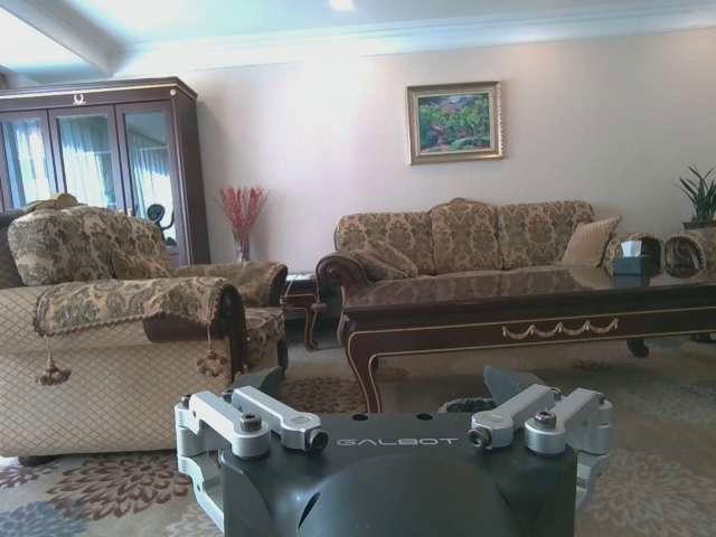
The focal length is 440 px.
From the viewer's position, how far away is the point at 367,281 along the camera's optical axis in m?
2.94

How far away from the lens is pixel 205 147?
367.2cm

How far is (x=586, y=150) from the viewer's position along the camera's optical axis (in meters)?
3.63

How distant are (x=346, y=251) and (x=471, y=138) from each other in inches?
57.69

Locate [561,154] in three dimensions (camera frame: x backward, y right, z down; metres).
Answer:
(-3.642, 1.684, -1.001)

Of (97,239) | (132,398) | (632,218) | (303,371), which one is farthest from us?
(632,218)

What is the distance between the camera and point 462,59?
359.1cm

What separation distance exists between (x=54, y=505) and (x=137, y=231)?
4.008 ft

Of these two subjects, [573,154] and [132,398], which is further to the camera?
[573,154]

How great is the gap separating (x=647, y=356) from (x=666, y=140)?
2.23 metres

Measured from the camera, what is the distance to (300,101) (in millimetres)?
3632

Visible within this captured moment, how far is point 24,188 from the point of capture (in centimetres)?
337.9

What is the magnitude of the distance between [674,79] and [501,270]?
7.142 feet

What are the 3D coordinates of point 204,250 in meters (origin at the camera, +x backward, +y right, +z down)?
(-3.618, -1.273, -0.206)

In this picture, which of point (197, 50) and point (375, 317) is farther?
point (197, 50)

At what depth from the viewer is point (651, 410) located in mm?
1720

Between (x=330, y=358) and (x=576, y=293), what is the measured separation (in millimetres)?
1596

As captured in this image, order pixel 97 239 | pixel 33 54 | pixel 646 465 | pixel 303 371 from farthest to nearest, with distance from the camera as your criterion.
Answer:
pixel 33 54
pixel 303 371
pixel 97 239
pixel 646 465

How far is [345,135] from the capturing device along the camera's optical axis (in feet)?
11.98

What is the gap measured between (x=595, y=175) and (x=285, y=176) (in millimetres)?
2592

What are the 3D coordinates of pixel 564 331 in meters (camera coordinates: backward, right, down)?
(-1.678, 0.788, 0.217)

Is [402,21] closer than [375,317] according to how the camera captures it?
No

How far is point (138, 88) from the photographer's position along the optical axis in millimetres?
3209
